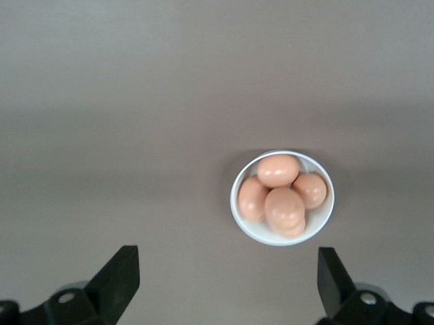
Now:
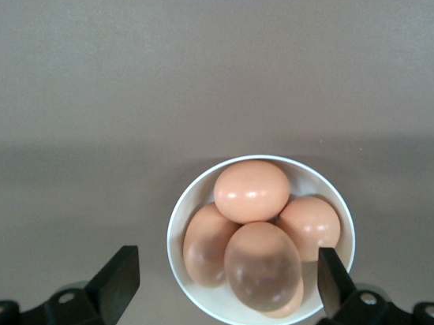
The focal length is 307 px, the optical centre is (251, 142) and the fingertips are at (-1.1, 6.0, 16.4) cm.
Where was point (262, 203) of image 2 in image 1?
[283, 176]
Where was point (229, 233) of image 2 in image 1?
[265, 193]
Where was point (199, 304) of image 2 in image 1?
[248, 230]
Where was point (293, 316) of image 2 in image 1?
[300, 236]
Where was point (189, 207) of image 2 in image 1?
[241, 178]
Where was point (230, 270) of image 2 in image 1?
[268, 211]
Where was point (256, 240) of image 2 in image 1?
[281, 196]
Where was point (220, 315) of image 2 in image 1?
[259, 236]
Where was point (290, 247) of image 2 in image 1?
[299, 200]
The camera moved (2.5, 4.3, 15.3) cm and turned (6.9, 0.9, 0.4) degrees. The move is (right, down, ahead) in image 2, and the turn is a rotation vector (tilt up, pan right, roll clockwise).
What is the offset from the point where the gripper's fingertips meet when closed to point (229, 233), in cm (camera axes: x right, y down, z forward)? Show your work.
In image 1: (265, 193)
Lens distortion: small
Without the rotation = (265, 193) rotated by (-6.9, -0.9, -0.4) degrees = (261, 232)
Shift in x = 261 - 229 = 32 px
Pixels from centre = 261 - 251 = 10 px
Depth = (focal length * move right - pixels from centre * move ahead) / shift = (307 * 2.5 - 10 * 15.3) / 32 = (767.5 - 153) / 32 = 614.5 / 32 = 19.2 cm
Right of the camera = (x - centre x) * depth / focal length = (229 - 251) * 19.2 / 307 = -1.4 cm
Down from the camera = (y - centre y) * depth / focal length = (233 - 142) * 19.2 / 307 = 5.7 cm
Offset = (right, down, depth) - fingertips = (-1.4, 5.7, 19.2) - (-1.1, 6.0, 16.4) = (-0.3, -0.3, 2.8) cm
Between the fingers? no
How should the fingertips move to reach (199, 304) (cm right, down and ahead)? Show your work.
In image 1: (248, 230)
Lens distortion: small
Without the rotation = (248, 230) rotated by (-6.9, -0.9, -0.4) degrees = (244, 272)
Shift in x = 244 - 199 = 45 px
Pixels from centre = 244 - 251 = -7 px
Depth = (focal length * move right - pixels from centre * move ahead) / shift = (307 * 2.5 - (-7) * 15.3) / 45 = (767.5 - (-107.1)) / 45 = 874.6 / 45 = 19.4 cm
Right of the camera: about -3.3 cm
Down from the camera: about 10.4 cm
Offset = (right, down, depth) - fingertips = (-3.3, 10.4, 19.4) - (-1.1, 6.0, 16.4) = (-2.2, 4.4, 3.0) cm
Between the fingers? no
